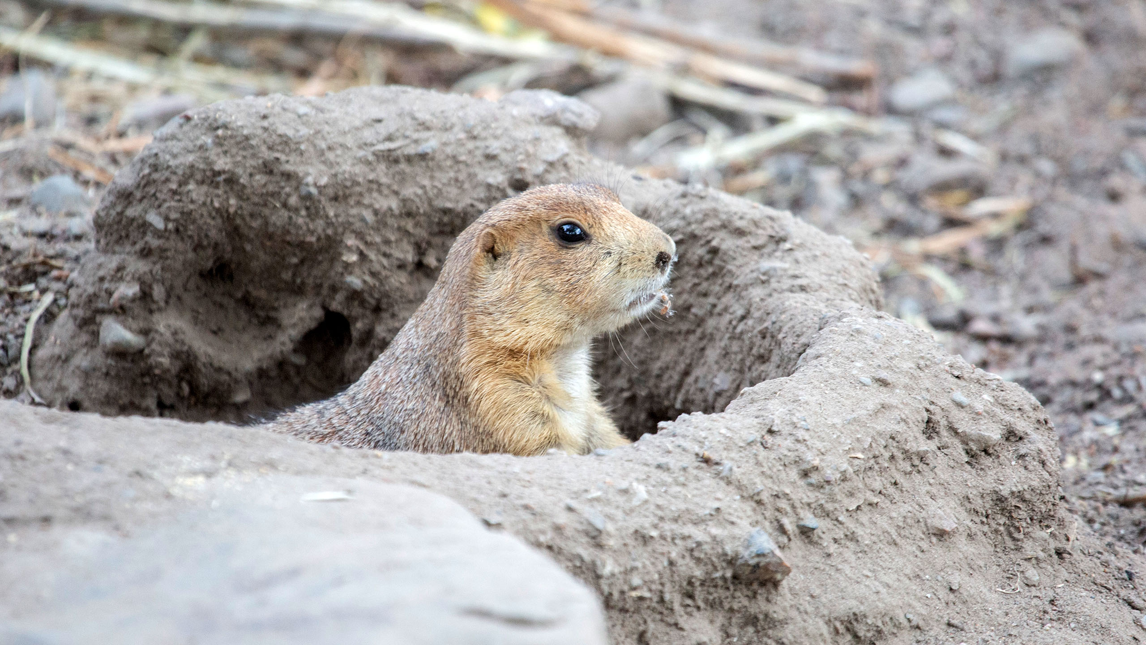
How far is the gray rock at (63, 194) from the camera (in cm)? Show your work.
Edge pixels: (30, 200), (88, 198)
Real size ~ 33.8 cm
Size in the image = sqrt((88 - 30)**2 + (200 - 198)**2) = 58 px
Focal length ~ 1000 px
Distance from the camera = focal length * real size / size in the image = 1000 * 33.8 / 58 = 582.8 cm
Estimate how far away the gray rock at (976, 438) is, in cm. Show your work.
Edge pixels: (958, 436), (1000, 434)
Real size ~ 15.9 cm
Size in the image = sqrt((1000 - 958)**2 + (436 - 434)**2) = 42 px
Distance from the camera = focal length * real size / size in the image = 1000 * 15.9 / 42 = 378.6 cm
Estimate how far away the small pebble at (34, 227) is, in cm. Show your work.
Edge pixels: (17, 224), (52, 227)
Real size ~ 19.8 cm
Size in the image = sqrt((52 - 17)**2 + (227 - 224)**2) = 35 px
Distance from the camera = focal length * real size / size in the image = 1000 * 19.8 / 35 = 565.7 cm
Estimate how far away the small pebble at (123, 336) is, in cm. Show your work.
Edge pixels: (102, 321), (143, 348)
Real size ~ 25.3 cm
Size in the image = sqrt((143 - 102)**2 + (348 - 321)**2) = 49 px
Distance from the camera = focal length * real size / size in the image = 1000 * 25.3 / 49 = 516.3 cm
